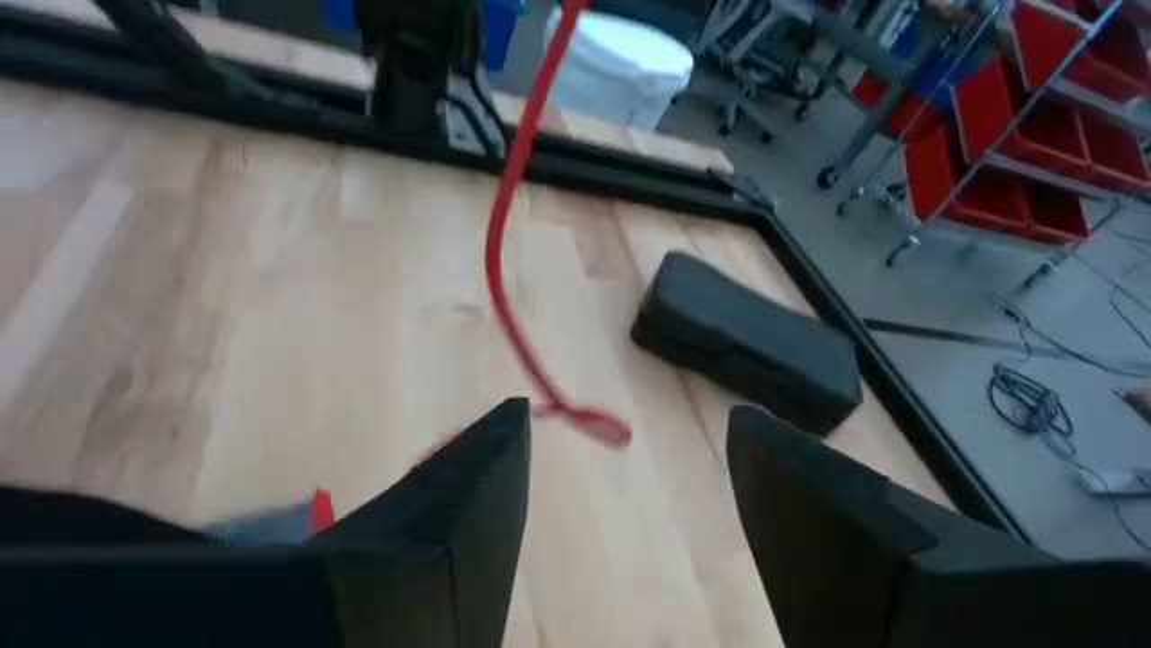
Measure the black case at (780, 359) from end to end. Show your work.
True size ≈ 15.5 cm
Endpoints: (648, 292), (861, 401)
Size in the image = √((861 − 648)² + (401 − 292)²) = 239 px
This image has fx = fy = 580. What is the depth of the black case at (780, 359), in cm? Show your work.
Distance from the camera = focal length × true size ÷ size in the image = 580 × 15.5 ÷ 239 = 37.6 cm
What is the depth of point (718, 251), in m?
0.546
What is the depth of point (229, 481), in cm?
24.1
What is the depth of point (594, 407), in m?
0.345
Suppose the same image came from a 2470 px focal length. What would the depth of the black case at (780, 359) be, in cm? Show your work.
Distance from the camera = focal length × true size ÷ size in the image = 2470 × 15.5 ÷ 239 = 160.2 cm
